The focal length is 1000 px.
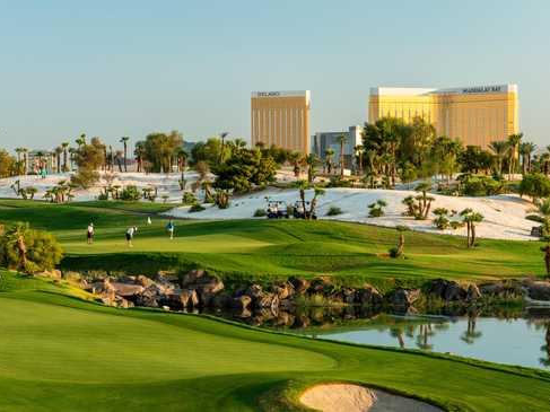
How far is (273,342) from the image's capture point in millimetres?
29899

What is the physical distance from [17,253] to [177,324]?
1092 inches

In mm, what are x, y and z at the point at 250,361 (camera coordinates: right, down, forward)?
(-644, 4038, 25836)

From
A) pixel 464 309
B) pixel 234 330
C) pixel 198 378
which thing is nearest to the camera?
pixel 198 378

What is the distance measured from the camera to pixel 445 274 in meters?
62.7

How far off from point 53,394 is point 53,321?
42.8 ft

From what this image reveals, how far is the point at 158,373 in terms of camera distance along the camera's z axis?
2275 cm

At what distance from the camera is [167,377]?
22183mm

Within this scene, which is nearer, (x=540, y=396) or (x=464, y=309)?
(x=540, y=396)

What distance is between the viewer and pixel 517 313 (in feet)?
177

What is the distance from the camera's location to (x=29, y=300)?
38996 mm

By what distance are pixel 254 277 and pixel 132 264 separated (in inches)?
350

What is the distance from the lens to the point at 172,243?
75957mm

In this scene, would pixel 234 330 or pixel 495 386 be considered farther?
pixel 234 330

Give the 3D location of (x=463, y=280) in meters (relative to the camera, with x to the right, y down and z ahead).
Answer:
(11.46, 4.53, 60.92)

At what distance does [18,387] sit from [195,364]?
5.68 meters

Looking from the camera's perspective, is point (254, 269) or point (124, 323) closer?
point (124, 323)

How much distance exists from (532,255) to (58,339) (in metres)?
54.8

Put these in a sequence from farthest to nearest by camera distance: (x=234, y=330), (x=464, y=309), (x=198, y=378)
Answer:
(x=464, y=309) > (x=234, y=330) > (x=198, y=378)

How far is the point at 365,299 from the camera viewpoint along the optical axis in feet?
189

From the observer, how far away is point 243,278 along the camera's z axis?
194 ft

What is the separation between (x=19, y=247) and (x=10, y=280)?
854 centimetres

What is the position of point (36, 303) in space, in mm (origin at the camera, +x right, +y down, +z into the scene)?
(-9202, 3752, 38318)
